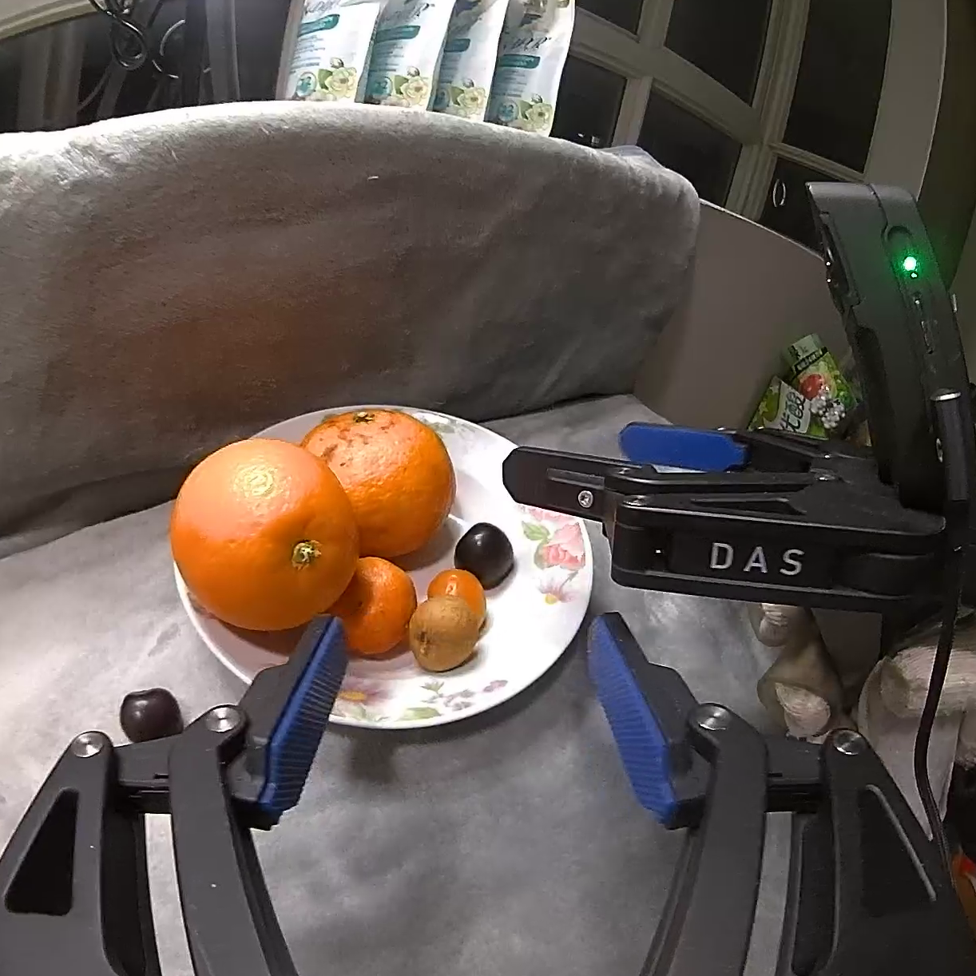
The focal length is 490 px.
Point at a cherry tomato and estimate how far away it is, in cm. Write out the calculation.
Position in the image: (453, 582)
Endpoints: (434, 578), (485, 598)
Size in the image = √((485 - 434)² + (598 - 578)²) = 55 px
Physical size ≈ 2.2 cm
Depth = focal length · physical size / size in the image = 490 · 2.2 / 55 = 19.6 cm
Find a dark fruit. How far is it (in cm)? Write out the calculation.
Position in the image: (484, 549)
Endpoints: (463, 536), (509, 571)
Size in the image = √((509 - 463)² + (571 - 536)²) = 58 px
Physical size ≈ 2.6 cm
Depth = focal length · physical size / size in the image = 490 · 2.6 / 58 = 22.0 cm
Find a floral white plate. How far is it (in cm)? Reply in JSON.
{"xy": [537, 607], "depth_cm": 19.7}
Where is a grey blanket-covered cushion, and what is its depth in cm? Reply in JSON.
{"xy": [484, 859], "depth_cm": 13.3}
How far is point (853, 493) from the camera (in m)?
0.089
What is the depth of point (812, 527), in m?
0.084
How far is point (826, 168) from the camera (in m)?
1.103
